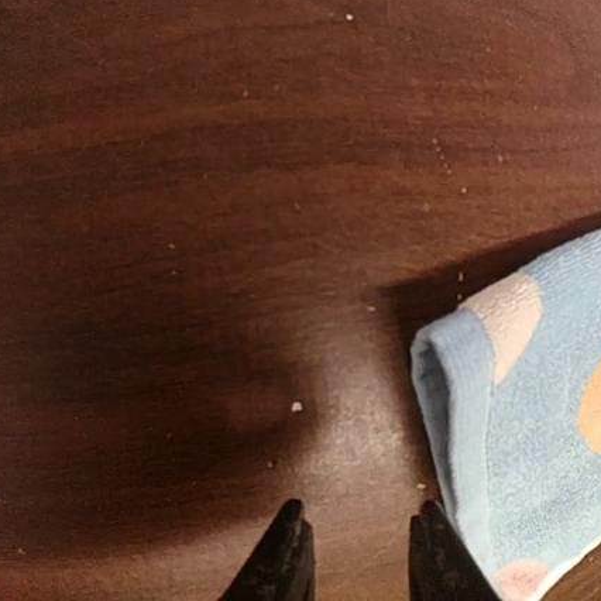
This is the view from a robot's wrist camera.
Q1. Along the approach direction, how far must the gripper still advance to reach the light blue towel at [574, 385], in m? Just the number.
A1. 0.055

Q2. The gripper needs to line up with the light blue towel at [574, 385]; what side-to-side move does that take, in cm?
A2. right by 7.2

